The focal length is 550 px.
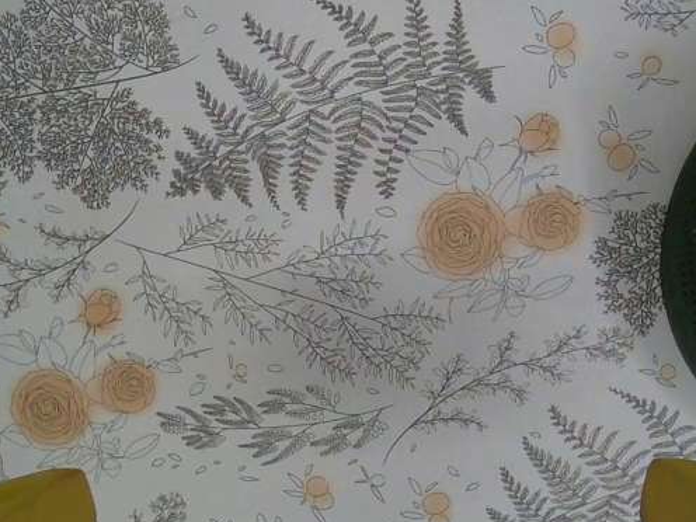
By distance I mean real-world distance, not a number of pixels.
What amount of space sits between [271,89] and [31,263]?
0.467 ft

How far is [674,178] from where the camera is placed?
24.8cm

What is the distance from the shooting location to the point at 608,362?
0.252 metres

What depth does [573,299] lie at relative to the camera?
0.252m

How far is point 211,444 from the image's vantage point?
26.2 cm

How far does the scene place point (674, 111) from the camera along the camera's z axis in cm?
24.8

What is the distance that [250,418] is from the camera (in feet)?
0.854

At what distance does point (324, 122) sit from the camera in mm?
255

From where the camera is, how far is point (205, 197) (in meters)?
0.259

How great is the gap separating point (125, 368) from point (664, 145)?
273 millimetres

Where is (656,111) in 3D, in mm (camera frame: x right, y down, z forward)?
(139, -67, 248)

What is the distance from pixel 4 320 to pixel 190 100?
5.52 inches

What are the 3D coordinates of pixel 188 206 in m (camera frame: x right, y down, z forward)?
(-0.075, -0.025, 0.259)

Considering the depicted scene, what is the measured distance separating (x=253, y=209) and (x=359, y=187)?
51 mm

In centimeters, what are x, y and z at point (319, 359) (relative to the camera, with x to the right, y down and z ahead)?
(-1.4, 4.7, 25.8)

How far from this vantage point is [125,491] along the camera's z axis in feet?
0.867

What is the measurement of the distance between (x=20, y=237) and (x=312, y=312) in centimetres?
14.5

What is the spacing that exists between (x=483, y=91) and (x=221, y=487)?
225 millimetres
